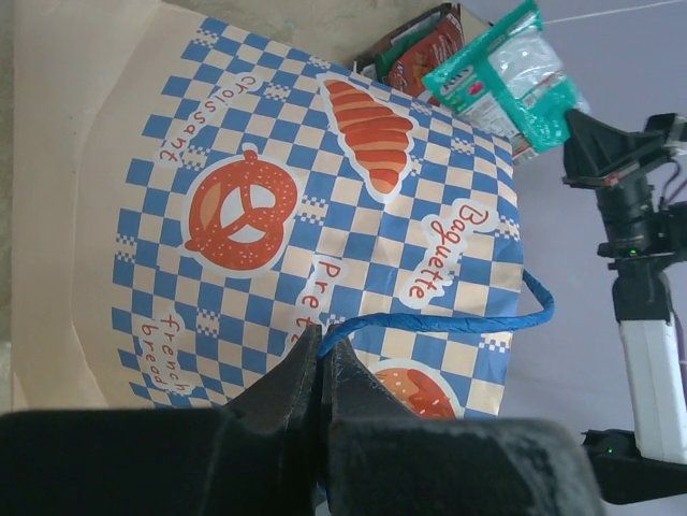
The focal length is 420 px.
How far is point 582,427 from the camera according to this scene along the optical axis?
87.3cm

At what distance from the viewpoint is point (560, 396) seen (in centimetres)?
89.5

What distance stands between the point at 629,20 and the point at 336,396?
95.5 centimetres

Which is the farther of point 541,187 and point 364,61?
point 541,187

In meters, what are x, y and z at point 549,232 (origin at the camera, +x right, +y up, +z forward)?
(0.417, 0.060, 0.865)

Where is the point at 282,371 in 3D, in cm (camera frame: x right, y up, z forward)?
(-1.5, -2.6, 9.8)

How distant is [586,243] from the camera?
2.694ft

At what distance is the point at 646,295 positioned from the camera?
0.499 meters

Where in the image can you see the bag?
(268, 204)

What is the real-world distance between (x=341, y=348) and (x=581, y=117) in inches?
18.86

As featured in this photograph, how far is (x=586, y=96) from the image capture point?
79.9 centimetres

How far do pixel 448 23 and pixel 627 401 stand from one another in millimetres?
770

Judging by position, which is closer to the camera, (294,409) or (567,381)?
(294,409)

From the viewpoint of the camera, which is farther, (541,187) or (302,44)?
(541,187)

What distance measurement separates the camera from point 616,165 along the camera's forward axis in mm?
476

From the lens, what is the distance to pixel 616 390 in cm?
82.1

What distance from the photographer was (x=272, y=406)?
7.7cm

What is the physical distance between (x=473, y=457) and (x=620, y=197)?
1.835ft
